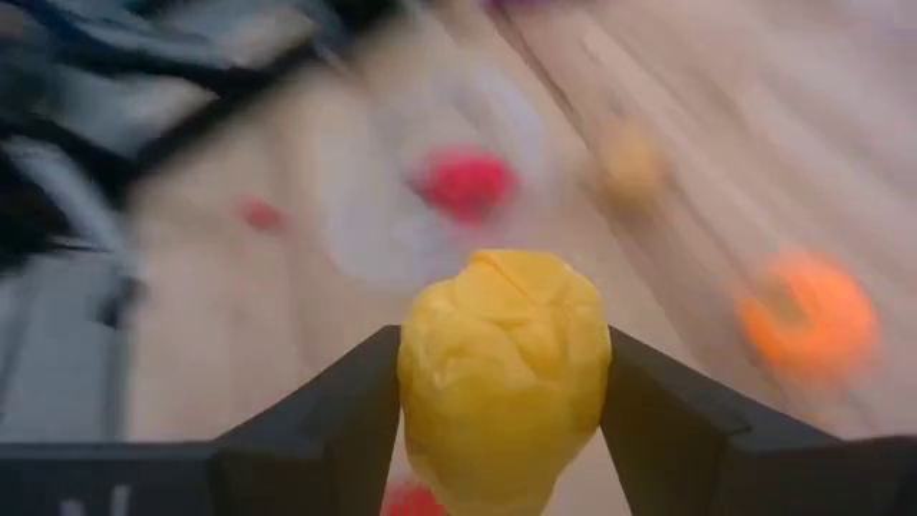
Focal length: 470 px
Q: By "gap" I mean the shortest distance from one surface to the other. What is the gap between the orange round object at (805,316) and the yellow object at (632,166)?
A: 0.078 m
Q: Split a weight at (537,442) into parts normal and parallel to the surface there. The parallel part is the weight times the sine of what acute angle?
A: 61 deg
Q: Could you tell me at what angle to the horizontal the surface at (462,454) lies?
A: 48 deg
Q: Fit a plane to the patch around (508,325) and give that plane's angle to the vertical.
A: 74 deg
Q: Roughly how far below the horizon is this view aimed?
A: 56 deg
